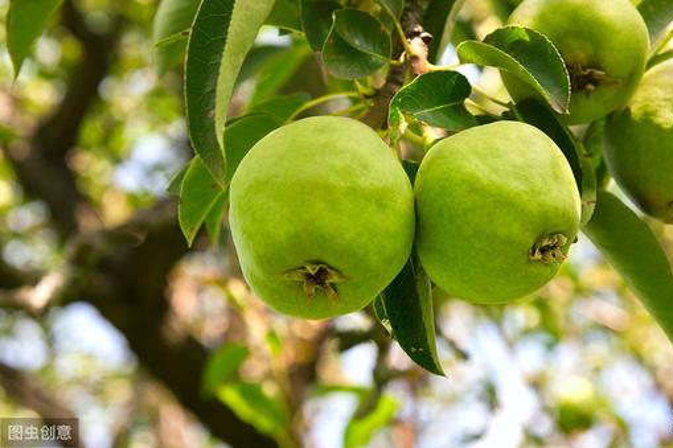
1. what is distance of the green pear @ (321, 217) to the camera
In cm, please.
Around 50.6 centimetres.
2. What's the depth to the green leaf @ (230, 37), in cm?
Around 49.9 centimetres.
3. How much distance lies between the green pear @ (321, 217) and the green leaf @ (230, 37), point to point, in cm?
Around 7.0 centimetres.
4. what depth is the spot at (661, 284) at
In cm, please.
Around 62.6 centimetres.
